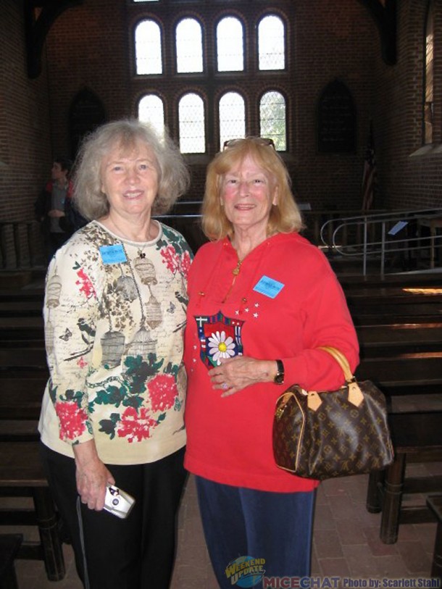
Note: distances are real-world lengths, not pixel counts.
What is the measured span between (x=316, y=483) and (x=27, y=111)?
421 inches

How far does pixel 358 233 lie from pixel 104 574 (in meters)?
6.81

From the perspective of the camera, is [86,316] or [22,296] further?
[22,296]

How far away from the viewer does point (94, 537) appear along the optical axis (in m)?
1.63

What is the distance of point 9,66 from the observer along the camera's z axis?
9477 millimetres

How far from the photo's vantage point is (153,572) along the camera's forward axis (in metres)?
1.83

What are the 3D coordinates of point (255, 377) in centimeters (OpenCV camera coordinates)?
(10, 24, 152)

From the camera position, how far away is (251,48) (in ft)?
39.9

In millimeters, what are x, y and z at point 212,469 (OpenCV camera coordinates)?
(-27, 570, 1709)

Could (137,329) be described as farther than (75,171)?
No

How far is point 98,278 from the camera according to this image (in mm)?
1545

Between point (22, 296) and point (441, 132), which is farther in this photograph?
point (441, 132)

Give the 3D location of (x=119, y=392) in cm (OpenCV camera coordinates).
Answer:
(-31, 30, 159)

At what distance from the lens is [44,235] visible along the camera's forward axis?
7.08 m

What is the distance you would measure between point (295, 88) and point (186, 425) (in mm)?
11808

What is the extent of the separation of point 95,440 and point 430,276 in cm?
529

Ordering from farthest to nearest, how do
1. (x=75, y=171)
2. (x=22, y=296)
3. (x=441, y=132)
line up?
(x=441, y=132) → (x=22, y=296) → (x=75, y=171)

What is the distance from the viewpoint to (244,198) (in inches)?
68.5

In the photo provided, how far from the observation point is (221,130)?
12.7m

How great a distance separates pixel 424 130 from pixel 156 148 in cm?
883

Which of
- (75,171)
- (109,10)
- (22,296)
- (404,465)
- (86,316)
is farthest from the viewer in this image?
(109,10)

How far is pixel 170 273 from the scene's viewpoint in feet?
5.70

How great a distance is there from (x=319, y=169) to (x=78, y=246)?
11505 millimetres
